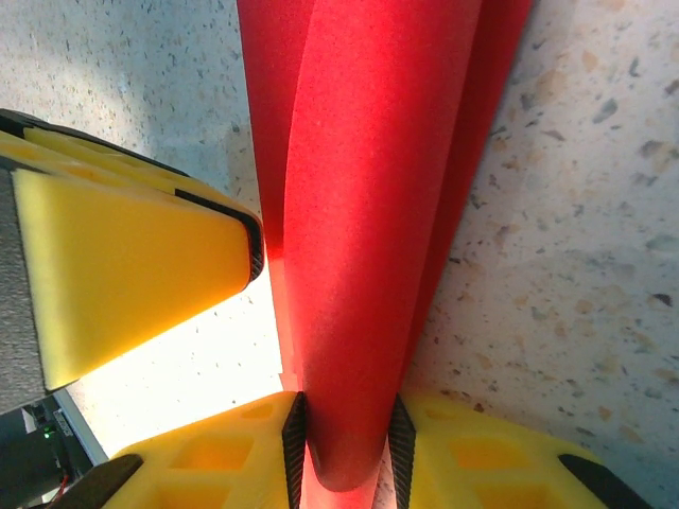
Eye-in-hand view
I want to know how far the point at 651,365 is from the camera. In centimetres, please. Looks like 6.2 cm.
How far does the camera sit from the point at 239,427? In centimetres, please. Estimated at 7.1 cm.
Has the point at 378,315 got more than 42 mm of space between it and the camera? yes
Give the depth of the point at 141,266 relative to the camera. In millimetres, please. Estimated at 73 mm.
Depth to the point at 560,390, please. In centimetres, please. Somewhere near 7.3 cm.
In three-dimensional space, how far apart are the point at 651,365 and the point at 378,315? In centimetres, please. ~4.2 cm
